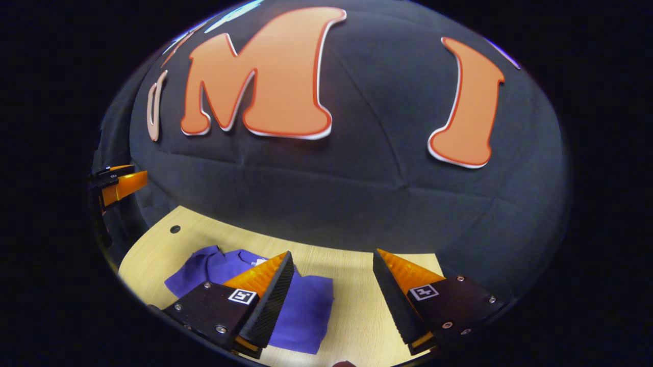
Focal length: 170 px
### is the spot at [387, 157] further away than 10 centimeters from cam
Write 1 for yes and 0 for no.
1

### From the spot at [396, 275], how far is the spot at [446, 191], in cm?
I'd say 28.5 centimeters.

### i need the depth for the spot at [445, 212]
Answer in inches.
Depth: 12.5 inches.

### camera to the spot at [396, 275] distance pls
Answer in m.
Looks like 0.093 meters.

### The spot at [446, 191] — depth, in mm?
Approximately 281 millimeters.

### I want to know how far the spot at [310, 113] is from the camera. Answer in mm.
226 millimeters, roughly.

